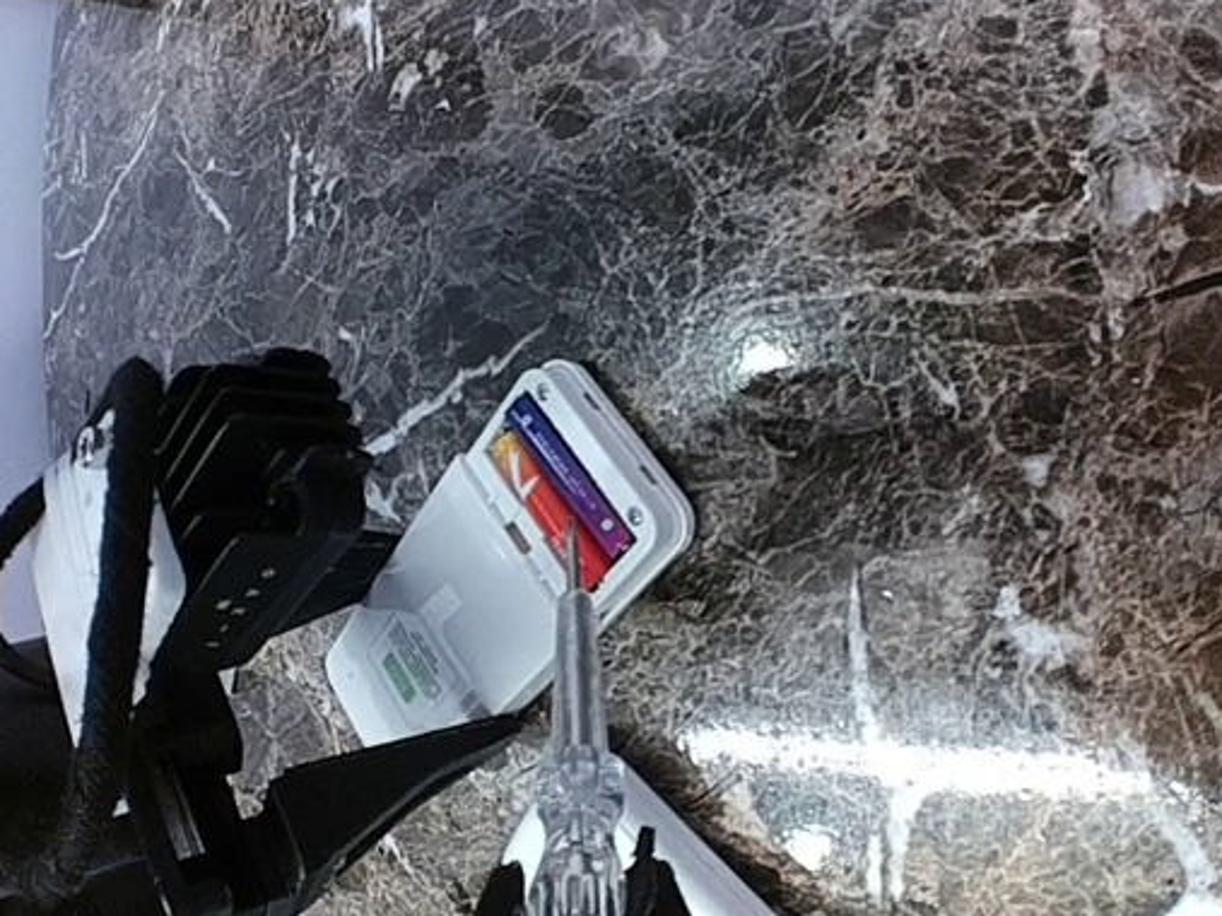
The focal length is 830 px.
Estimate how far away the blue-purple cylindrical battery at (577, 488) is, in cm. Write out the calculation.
True size ≈ 4.3 cm
Endpoints: (514, 403), (624, 550)
Apparent size = √((624 - 514)² + (550 - 403)²) = 184 px
Depth = focal length × true size / apparent size = 830 × 4.3 / 184 = 19.4 cm
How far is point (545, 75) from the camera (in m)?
0.193
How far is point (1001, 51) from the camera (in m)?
0.122
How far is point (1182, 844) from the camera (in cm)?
11.1
